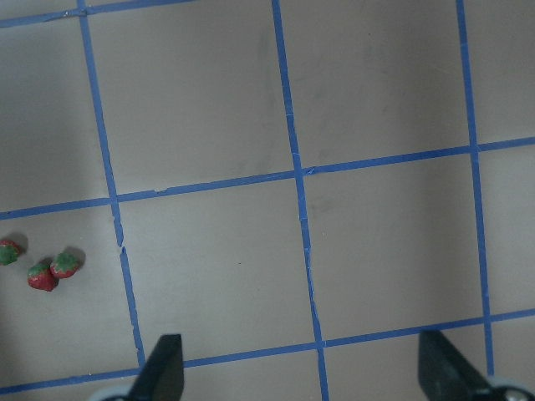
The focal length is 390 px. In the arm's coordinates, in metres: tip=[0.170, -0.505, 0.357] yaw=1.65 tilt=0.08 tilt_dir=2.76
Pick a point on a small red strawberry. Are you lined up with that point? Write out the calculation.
Small red strawberry: pixel (42, 279)
Spot straight below the gripper: (271, 236)
Offset right in the picture ~ -0.291 m
Offset up in the picture ~ -0.043 m
Picture right, in the arm's axes = (cos(yaw), sin(yaw)) = (cos(1.65), sin(1.65)) = (-0.079, 0.997)
Picture up, in the arm's axes = (-sin(yaw), cos(yaw)) = (-0.997, -0.079)
Move = offset right * picture right + offset up * picture up = -0.291 * (-0.079, 0.997) + (-0.043) * (-0.997, -0.079) = (0.066, -0.287) m
Goal = tip + move = (0.170, -0.505) + (0.066, -0.287) = (0.236, -0.792) m
Distance to move = sqrt(0.066**2 + (-0.287)**2) = 0.294 m
Lined up (within 0.02 m)? 0.294 >= 0.02, so no
